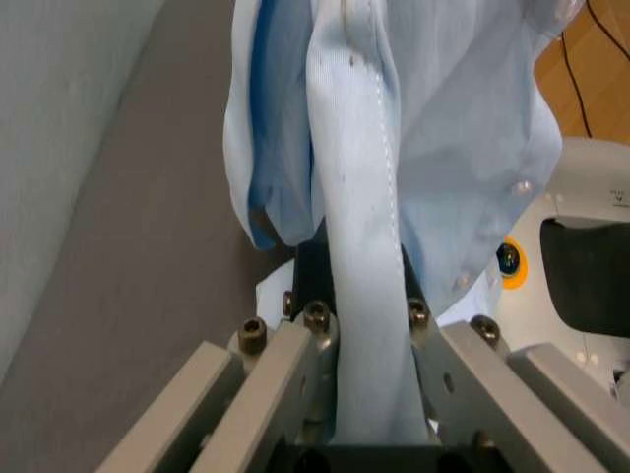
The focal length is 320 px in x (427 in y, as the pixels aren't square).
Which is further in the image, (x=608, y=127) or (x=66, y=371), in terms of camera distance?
(x=608, y=127)

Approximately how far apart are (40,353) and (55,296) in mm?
57

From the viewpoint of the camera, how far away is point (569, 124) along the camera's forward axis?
0.955 m

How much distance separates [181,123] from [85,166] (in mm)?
152

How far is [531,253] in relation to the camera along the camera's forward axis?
547 mm

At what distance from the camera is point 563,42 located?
1.081 meters

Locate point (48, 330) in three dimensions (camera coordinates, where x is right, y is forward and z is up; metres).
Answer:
(-0.339, 0.407, -0.092)

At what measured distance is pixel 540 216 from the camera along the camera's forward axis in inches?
22.67

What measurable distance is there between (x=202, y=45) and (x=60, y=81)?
22.9cm

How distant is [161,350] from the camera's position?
1.299ft

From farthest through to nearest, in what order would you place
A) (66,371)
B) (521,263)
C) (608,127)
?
1. (608,127)
2. (521,263)
3. (66,371)

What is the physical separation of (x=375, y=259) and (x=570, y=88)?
1264 millimetres

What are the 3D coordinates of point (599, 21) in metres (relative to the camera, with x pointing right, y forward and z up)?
(1.019, 1.124, 0.567)

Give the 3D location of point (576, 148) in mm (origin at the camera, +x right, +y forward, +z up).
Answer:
(534, 638, 132)

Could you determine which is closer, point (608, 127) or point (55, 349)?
point (55, 349)

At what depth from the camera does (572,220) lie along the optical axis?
576mm

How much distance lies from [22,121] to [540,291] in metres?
0.775

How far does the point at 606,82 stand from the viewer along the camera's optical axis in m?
1.017

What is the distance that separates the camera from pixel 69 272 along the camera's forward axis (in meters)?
0.436

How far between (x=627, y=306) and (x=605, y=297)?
28 mm

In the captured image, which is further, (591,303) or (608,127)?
(608,127)

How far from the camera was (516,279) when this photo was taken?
0.526 m

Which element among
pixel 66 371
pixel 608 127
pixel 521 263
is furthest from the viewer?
pixel 608 127
